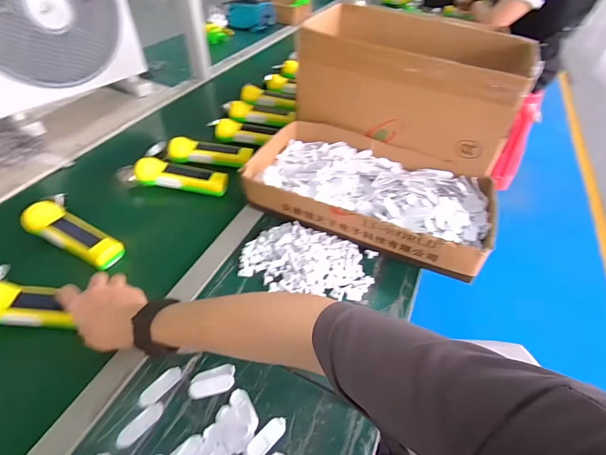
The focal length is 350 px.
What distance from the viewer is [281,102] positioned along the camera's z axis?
0.894 m

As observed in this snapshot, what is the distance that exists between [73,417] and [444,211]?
0.574m

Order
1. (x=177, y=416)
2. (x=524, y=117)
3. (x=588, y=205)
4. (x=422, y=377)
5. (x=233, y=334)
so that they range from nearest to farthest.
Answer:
(x=422, y=377), (x=233, y=334), (x=177, y=416), (x=524, y=117), (x=588, y=205)

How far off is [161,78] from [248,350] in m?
1.020

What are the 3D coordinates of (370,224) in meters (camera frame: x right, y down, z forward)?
(0.109, -0.005, 0.543)

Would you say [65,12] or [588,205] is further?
[588,205]

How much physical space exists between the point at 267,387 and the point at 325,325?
20.6cm

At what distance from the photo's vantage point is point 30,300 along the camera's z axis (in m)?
0.483

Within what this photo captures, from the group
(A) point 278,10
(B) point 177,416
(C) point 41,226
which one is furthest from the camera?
(A) point 278,10

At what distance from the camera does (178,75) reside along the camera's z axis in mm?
1107

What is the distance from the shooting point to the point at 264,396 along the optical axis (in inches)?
16.74

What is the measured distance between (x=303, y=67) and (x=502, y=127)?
37.3 cm

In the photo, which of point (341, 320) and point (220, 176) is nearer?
point (341, 320)

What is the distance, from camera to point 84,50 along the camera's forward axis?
2.808 ft

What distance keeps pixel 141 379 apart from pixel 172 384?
3.9cm

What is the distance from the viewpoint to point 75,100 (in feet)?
2.917

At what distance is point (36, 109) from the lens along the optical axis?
83.0cm

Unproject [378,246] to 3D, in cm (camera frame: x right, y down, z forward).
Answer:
(12.7, 3.0, 56.9)

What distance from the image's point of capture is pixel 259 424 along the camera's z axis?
401mm

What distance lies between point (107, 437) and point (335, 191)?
0.473 metres

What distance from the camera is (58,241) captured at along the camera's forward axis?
55.8 cm

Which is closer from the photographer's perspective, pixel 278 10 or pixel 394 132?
pixel 394 132

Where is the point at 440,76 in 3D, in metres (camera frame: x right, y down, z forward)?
(0.225, -0.244, 0.547)
